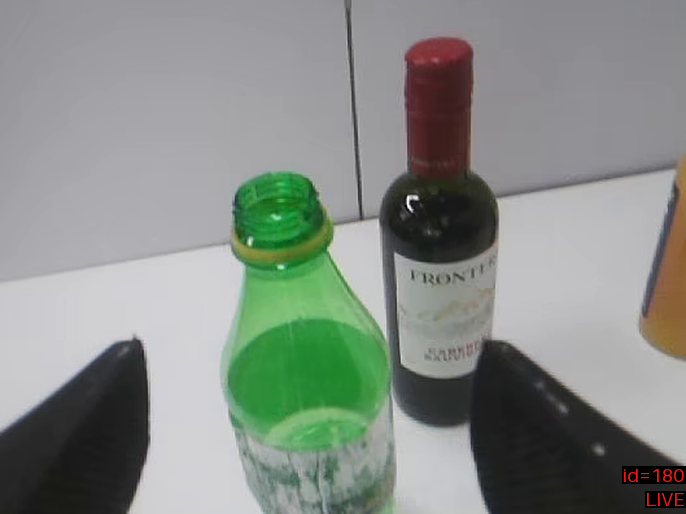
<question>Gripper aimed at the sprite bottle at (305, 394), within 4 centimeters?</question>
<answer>no</answer>
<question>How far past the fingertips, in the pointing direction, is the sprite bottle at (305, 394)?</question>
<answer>approximately 8.0 centimeters</answer>
